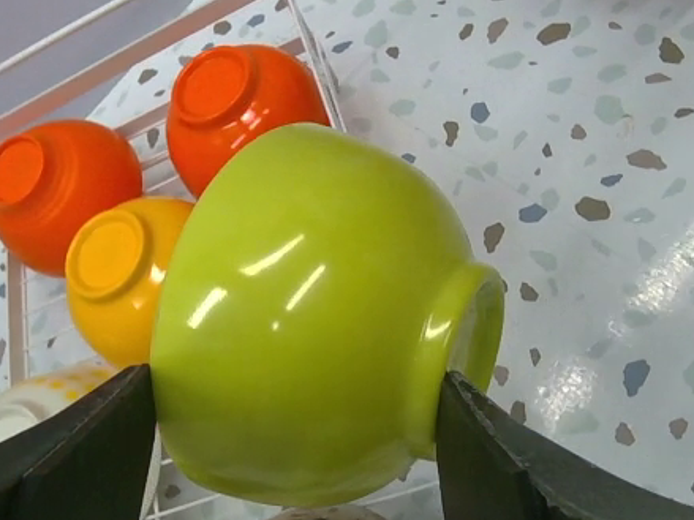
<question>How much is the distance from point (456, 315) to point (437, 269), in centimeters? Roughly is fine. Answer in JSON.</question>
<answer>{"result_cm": 1}</answer>
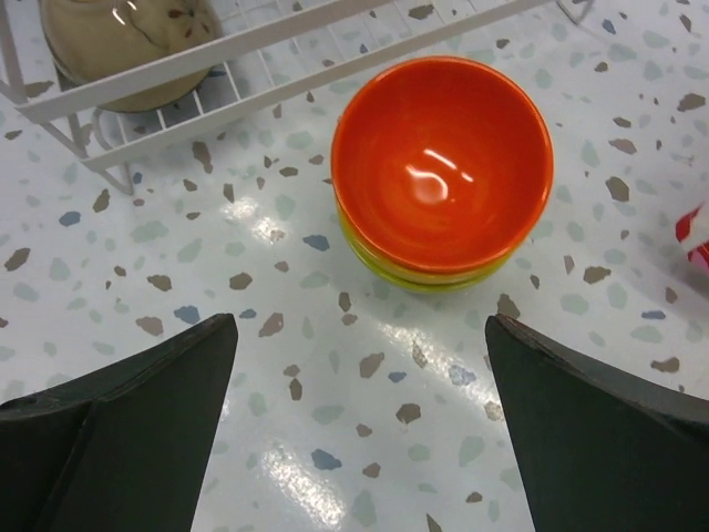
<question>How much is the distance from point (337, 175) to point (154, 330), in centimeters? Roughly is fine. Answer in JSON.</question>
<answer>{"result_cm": 18}</answer>
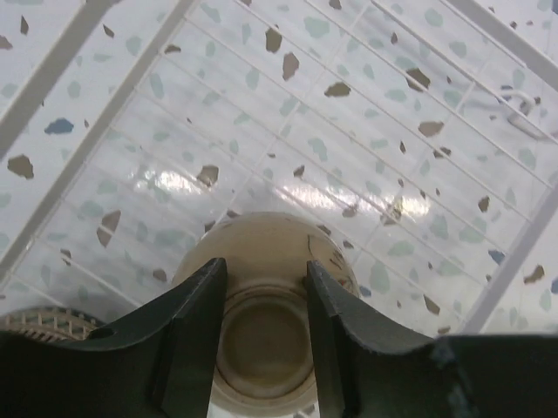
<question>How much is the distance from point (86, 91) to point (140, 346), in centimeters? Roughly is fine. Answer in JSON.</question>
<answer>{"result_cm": 24}</answer>
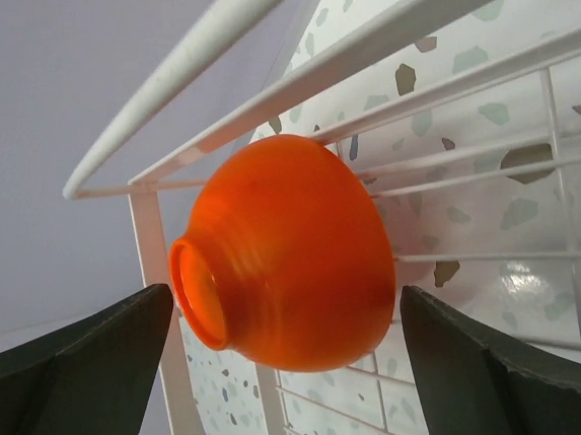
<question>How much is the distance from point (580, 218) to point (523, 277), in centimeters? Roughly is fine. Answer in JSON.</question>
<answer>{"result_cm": 3}</answer>
